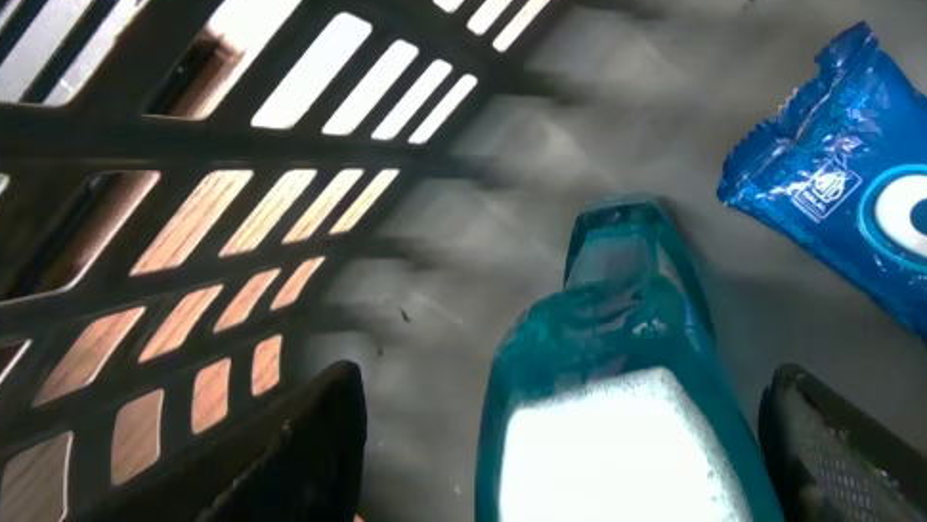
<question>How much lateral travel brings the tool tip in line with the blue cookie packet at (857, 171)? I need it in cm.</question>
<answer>8.1 to the right</answer>
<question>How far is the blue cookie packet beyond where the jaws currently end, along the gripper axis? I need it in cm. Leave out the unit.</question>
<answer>8.0</answer>
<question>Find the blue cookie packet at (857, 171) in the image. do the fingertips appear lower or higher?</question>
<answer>lower</answer>
